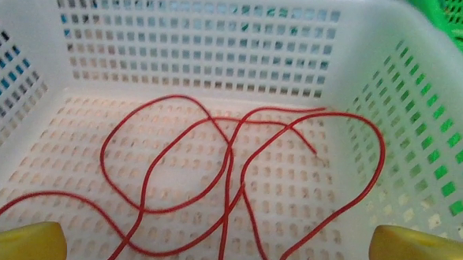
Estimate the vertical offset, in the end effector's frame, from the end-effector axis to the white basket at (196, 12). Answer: It's 4.3cm up.
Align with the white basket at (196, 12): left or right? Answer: For the white basket at (196, 12), it's left.
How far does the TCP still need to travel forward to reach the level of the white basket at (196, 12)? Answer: Approximately 21.7cm.
